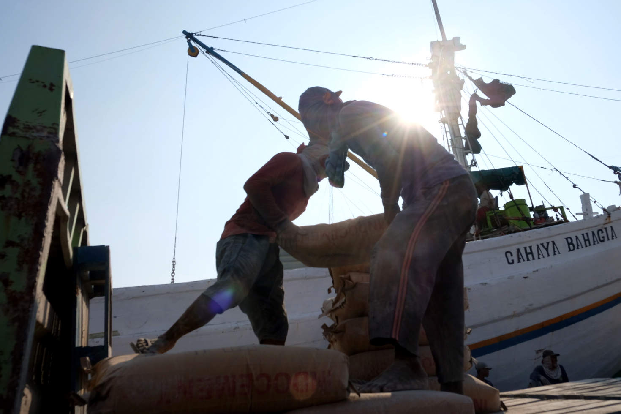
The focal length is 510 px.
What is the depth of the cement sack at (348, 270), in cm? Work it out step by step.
Edges: (329, 273), (369, 266)
Physical span ≈ 26.8 cm
Span in the image = √((369 − 329)² + (273 − 266)²) = 41 px
Depth = focal length × physical span / span in the image = 510 × 26.8 / 41 = 333.4 cm
